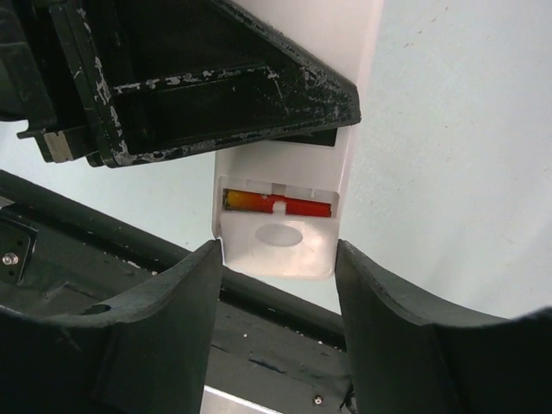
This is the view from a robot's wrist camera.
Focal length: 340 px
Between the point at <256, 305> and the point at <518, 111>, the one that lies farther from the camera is the point at <256, 305>.
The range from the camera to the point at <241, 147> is 13.0 cm.
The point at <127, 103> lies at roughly 11.1 cm from the camera.
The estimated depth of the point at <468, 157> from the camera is 34.4 cm.
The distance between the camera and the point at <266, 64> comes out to 10.9 cm.
